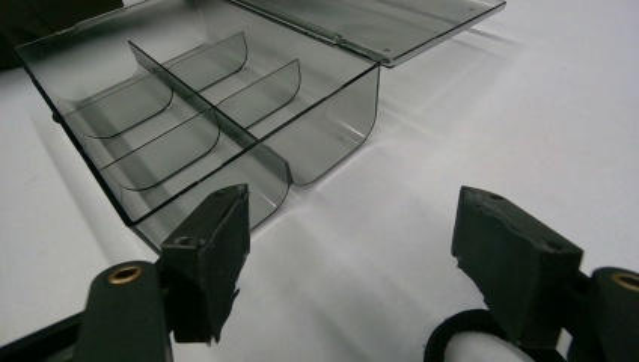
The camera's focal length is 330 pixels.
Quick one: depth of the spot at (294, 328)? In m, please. ~0.121 m.
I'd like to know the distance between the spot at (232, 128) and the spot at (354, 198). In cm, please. ~7.1 cm.
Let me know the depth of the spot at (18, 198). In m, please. ~0.179 m.
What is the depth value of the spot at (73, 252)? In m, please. ~0.152 m.
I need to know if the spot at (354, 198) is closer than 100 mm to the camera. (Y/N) N.
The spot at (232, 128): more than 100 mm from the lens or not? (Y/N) Y.
